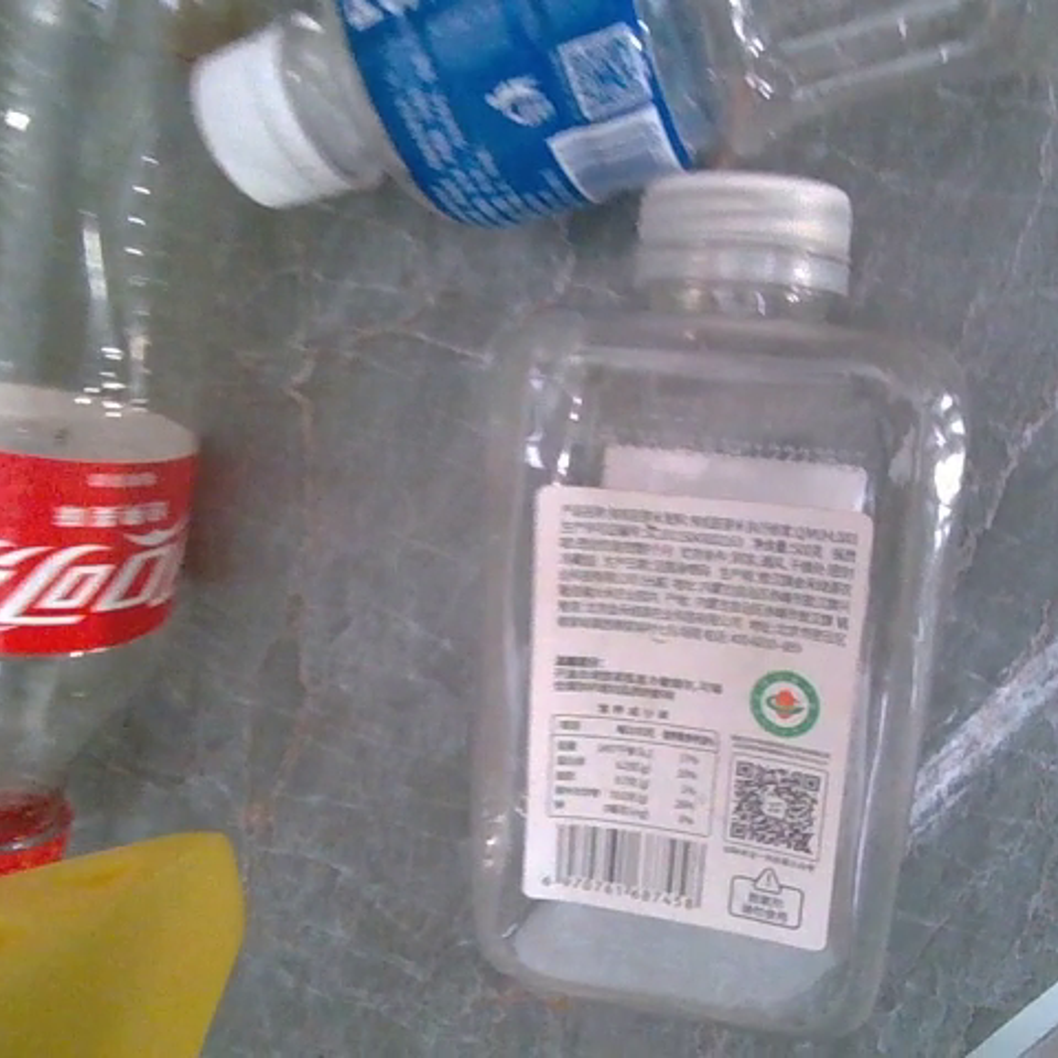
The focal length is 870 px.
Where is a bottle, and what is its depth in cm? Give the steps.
Position in the image: (728, 468)
Edges: (659, 1009), (757, 175)
Span in the image = sqrt((757 - 659)^2 + (1009 - 175)^2) = 840 px
Actual span: about 16.5 cm
Depth = focal length * actual span / span in the image = 870 * 16.5 / 840 = 17.1 cm
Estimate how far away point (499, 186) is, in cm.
15.3
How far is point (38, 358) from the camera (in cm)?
18.0
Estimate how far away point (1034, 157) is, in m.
0.177
